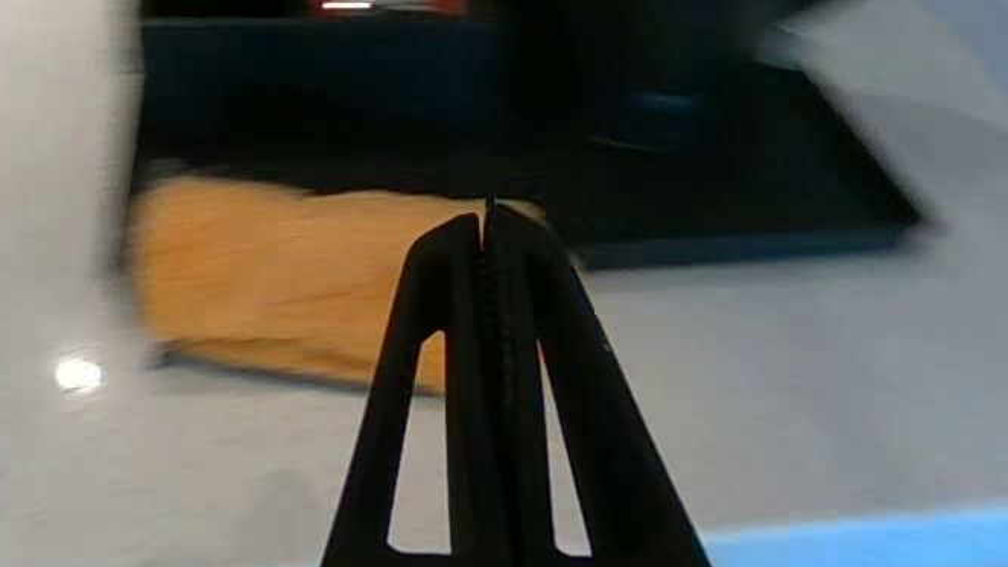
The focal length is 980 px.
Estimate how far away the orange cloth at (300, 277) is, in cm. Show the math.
Physical size ~ 6.5 cm
Edge pixels: (291, 373), (309, 195)
Size in the image = sqrt((309 - 291)**2 + (373 - 195)**2) = 179 px
Depth = focal length * physical size / size in the image = 980 * 6.5 / 179 = 35.6 cm
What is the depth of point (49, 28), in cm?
52.0
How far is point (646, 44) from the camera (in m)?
0.420
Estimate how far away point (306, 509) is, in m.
0.323
